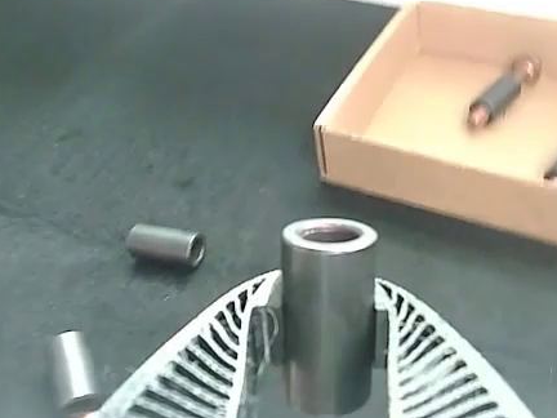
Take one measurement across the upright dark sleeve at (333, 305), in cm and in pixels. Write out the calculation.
Real size ≈ 4.2 cm
Endpoints: (332, 414), (334, 218)
Size in the image = √((334 − 332)² + (414 − 218)²) = 196 px
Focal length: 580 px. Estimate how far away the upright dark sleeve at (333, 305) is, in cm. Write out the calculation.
Distance from the camera = focal length × real size / size in the image = 580 × 4.2 / 196 = 12.4 cm
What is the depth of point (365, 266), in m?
0.119
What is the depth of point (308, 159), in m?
0.351
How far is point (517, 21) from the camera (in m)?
0.382
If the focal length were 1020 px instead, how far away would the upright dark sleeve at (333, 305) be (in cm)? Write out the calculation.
Distance from the camera = focal length × real size / size in the image = 1020 × 4.2 / 196 = 21.9 cm
